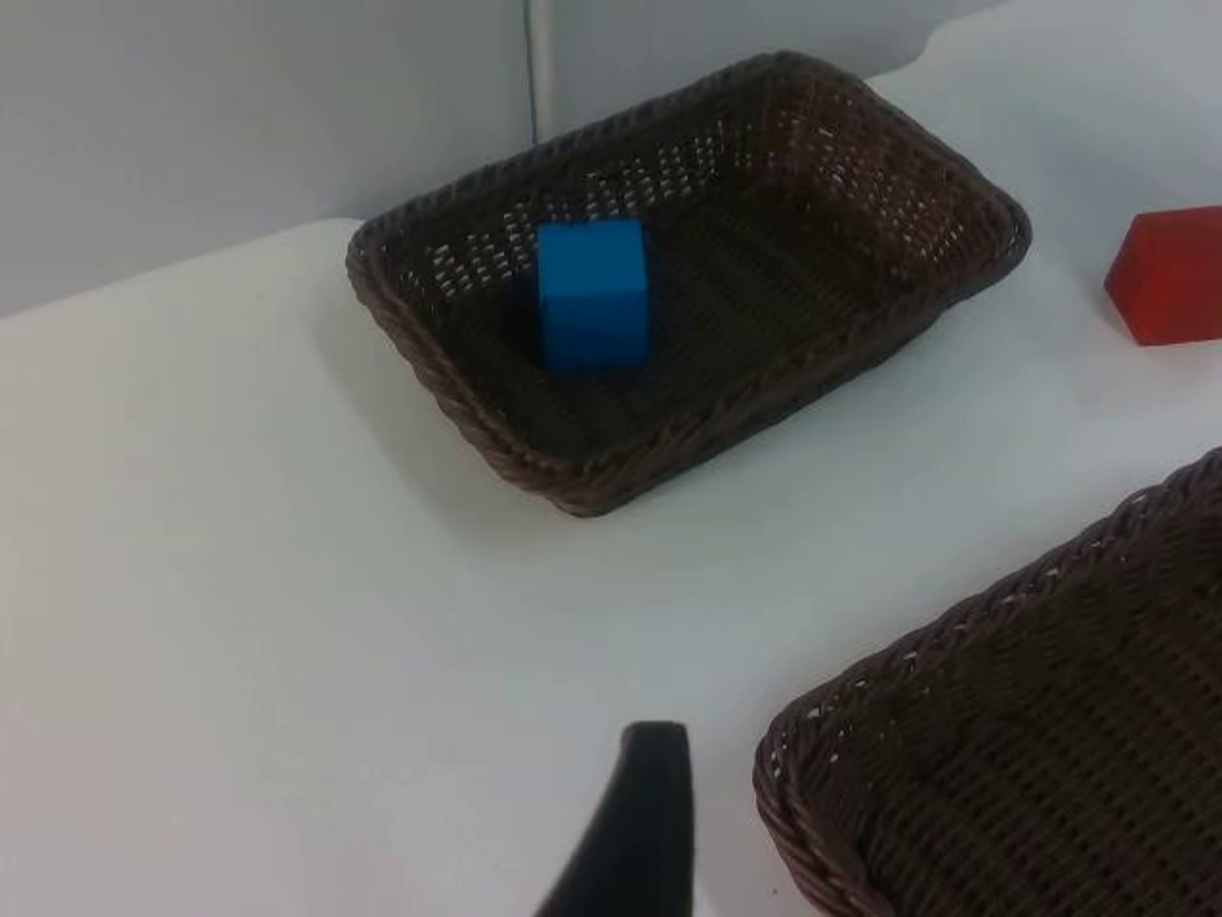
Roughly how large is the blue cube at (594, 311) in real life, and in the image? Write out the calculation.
Real span ~ 6.8 cm
Endpoints: (589, 223), (598, 367)
Span in the image = sqrt((598 - 589)**2 + (367 - 223)**2) = 144 px
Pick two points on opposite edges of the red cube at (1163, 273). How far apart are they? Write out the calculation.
Real span ~ 6.5 cm
Endpoints: (1163, 213), (1163, 342)
Span in the image = 342 - 213 = 129 px
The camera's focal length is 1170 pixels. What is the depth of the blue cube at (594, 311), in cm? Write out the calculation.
Depth = focal length * real span / span in the image = 1170 * 6.8 / 144 = 55.2 cm
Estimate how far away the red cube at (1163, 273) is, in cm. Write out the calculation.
Depth = focal length * real span / span in the image = 1170 * 6.5 / 129 = 59.0 cm
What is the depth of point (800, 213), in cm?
64.6
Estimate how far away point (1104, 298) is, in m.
0.631
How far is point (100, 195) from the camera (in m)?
0.592
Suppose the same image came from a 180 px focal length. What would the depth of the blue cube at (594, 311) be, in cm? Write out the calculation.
Depth = focal length * real span / span in the image = 180 * 6.8 / 144 = 8.5 cm
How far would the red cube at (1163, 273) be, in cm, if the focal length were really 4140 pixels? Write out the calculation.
Depth = focal length * real span / span in the image = 4140 * 6.5 / 129 = 208.6 cm
